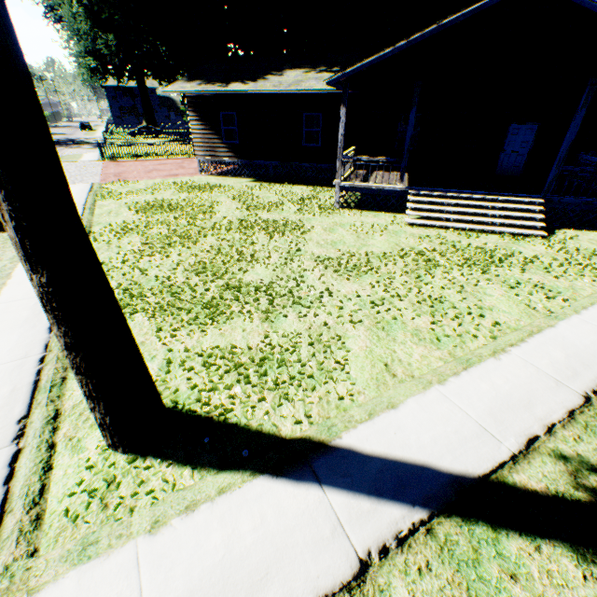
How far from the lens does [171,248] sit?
9.05 m

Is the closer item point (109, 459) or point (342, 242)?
point (109, 459)

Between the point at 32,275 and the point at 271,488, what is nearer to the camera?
the point at 32,275

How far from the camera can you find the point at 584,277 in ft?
25.1

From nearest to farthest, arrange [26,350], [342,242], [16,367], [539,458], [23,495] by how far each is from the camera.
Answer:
[23,495], [539,458], [16,367], [26,350], [342,242]

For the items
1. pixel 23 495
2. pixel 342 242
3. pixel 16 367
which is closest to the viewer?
pixel 23 495

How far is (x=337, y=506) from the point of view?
3.06 meters

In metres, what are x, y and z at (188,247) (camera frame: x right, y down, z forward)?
(-3.31, -1.53, 9.01)

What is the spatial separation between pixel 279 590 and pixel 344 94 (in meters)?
13.1

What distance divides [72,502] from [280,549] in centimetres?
227

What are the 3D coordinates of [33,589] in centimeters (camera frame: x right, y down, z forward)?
(-223, 244, 251)

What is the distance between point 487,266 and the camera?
316 inches

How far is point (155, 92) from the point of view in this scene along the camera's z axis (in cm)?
6669

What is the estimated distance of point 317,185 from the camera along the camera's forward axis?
17188 mm

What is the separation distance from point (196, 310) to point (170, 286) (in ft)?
4.53

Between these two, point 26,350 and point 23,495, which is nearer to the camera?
point 23,495

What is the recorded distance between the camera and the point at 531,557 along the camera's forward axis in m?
2.72

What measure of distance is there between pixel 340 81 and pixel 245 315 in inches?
384

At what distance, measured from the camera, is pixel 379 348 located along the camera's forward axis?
17.3 feet

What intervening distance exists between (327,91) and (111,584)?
1714 centimetres

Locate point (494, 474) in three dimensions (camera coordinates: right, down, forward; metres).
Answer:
(2.20, 1.97, 3.35)

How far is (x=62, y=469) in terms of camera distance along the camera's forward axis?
136 inches

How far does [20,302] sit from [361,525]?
24.8ft
